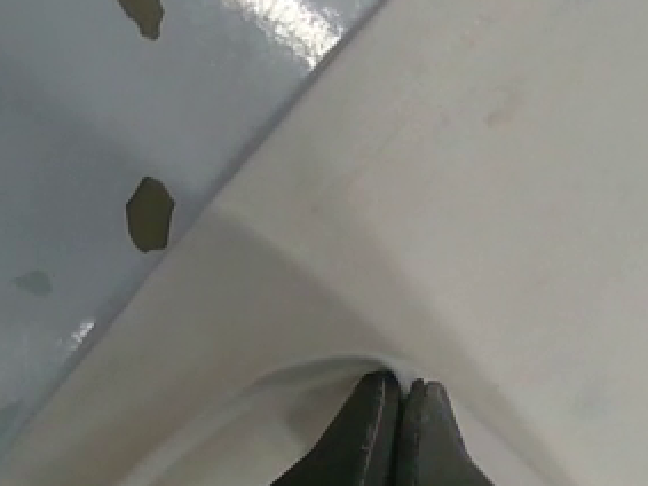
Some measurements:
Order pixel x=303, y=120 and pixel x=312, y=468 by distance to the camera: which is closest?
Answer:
Pixel x=312, y=468 is nearer the lens.
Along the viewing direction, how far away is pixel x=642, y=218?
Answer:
It's roughly 196 millimetres from the lens.
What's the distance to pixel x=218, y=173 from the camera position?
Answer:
It's 167 millimetres away.
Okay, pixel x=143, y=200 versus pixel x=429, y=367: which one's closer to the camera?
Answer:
It's pixel x=143, y=200.
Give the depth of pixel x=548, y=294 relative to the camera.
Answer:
Somewhere near 196 millimetres.
